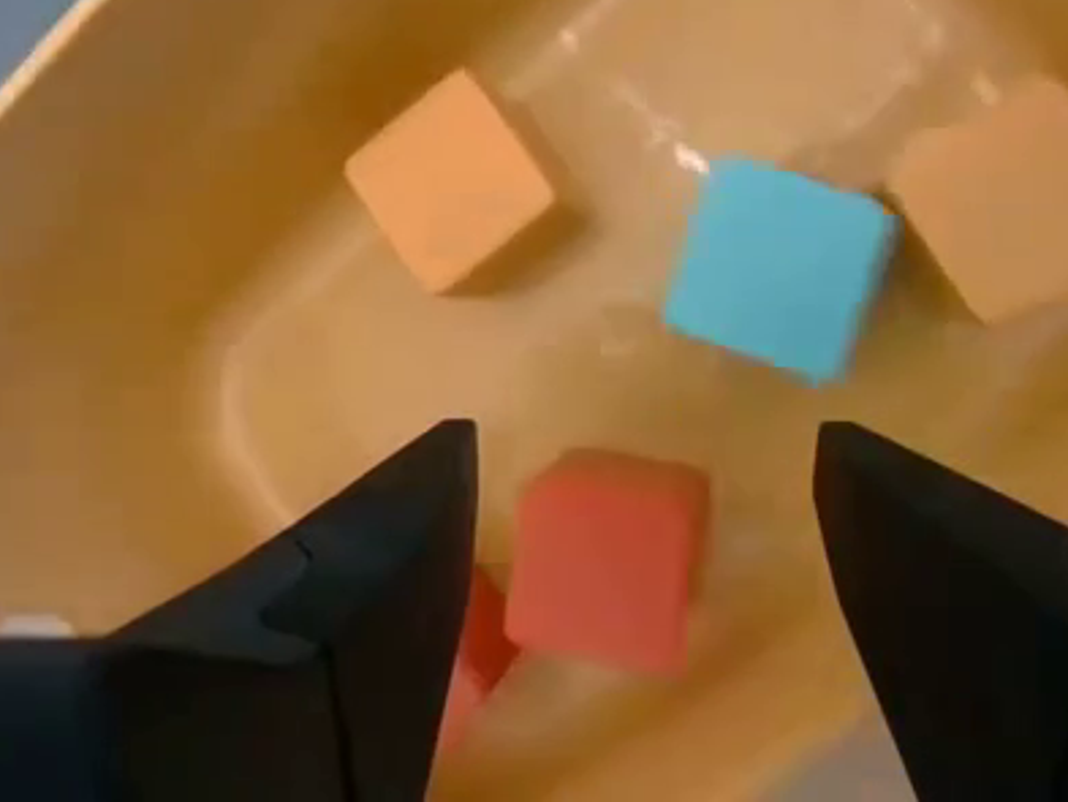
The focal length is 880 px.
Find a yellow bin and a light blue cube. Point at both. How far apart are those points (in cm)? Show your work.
Yellow bin: at (12, 341), depth ≈ 15.3 cm
Light blue cube: at (775, 267), depth ≈ 14.0 cm
Difference in the image plane ≈ 13.1 cm
Depth difference = 15.3 − 14.0 = 1.3 cm
Total distance = √(difference in the image plane² + depth difference²) = √(13.1² + 1.3²) = 13.2 cm
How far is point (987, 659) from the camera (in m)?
0.07
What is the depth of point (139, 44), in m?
0.12
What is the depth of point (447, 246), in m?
0.15
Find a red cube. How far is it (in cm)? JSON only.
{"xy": [607, 558], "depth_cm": 14.7}
